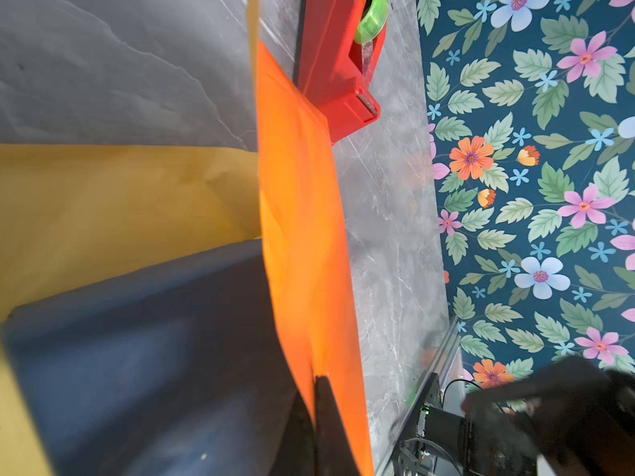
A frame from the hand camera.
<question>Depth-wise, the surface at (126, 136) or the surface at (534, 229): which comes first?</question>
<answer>surface at (126, 136)</answer>
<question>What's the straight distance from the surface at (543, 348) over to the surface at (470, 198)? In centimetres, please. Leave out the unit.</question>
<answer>35.3</answer>
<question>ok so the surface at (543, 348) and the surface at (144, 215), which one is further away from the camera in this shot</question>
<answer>surface at (543, 348)</answer>
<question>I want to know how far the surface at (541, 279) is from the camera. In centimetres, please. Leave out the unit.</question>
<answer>57.5</answer>
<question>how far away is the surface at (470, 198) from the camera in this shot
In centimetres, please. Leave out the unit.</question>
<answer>62.8</answer>
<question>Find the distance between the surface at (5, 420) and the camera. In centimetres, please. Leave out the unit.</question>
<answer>10.8</answer>
